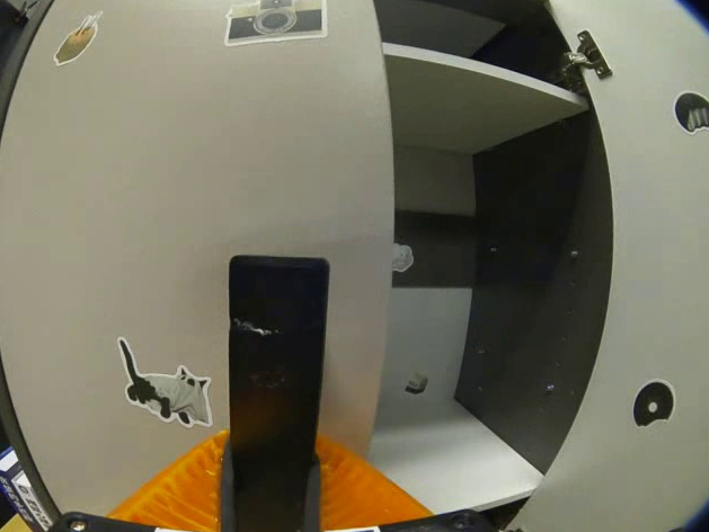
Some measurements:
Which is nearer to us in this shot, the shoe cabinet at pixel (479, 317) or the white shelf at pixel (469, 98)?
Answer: The white shelf.
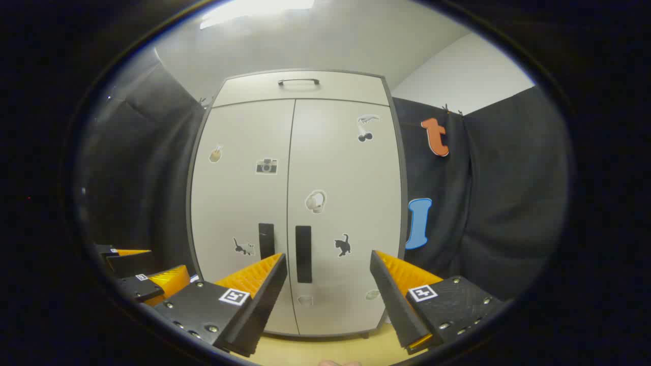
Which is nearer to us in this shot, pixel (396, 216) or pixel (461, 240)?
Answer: Pixel (396, 216).
